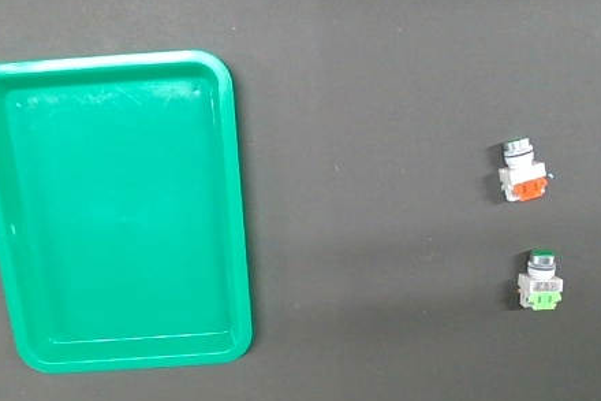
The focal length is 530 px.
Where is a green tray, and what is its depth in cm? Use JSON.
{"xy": [108, 152], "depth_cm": 56.0}
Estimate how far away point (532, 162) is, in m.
0.547
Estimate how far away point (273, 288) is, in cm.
60.1
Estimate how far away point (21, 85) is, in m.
0.536
